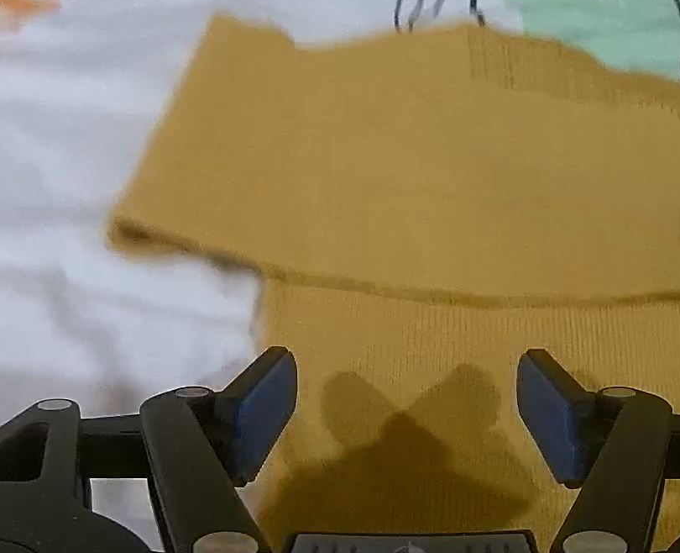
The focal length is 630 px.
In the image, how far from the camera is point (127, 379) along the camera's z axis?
0.175m

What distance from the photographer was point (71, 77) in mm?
279

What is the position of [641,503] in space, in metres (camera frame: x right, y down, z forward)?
(0.036, 0.029, 0.067)

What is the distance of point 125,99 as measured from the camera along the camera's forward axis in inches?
10.35

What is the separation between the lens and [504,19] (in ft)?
1.014

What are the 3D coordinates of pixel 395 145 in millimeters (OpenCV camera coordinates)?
(20, -48, 227)

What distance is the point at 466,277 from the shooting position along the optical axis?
0.617 ft

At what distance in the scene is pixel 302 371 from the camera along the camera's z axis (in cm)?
17.2

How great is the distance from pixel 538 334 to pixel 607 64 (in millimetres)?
178

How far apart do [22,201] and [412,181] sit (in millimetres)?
152

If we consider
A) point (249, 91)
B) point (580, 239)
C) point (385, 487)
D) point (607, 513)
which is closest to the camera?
point (607, 513)

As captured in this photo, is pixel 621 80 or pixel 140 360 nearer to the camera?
pixel 140 360

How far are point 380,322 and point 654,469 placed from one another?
112 mm

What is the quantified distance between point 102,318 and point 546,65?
22.0 cm

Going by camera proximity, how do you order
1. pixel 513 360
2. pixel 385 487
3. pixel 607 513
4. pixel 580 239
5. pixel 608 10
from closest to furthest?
1. pixel 607 513
2. pixel 385 487
3. pixel 513 360
4. pixel 580 239
5. pixel 608 10

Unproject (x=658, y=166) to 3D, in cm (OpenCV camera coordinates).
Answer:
(12.4, -4.2, 21.9)

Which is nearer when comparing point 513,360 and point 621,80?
point 513,360

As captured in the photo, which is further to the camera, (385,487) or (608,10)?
(608,10)

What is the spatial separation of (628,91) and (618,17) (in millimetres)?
84

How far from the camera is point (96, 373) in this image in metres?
0.176

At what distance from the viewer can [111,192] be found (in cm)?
22.5

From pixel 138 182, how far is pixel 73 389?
80mm

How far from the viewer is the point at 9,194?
0.747 ft
